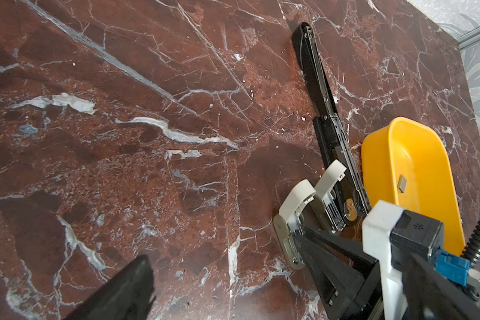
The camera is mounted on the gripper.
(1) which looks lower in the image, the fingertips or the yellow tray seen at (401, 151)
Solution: the fingertips
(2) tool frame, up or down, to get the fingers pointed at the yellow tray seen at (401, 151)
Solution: down
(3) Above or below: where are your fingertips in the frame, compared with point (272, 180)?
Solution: below
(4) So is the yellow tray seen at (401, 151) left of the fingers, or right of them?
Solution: right
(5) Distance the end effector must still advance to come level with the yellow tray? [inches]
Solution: 13in
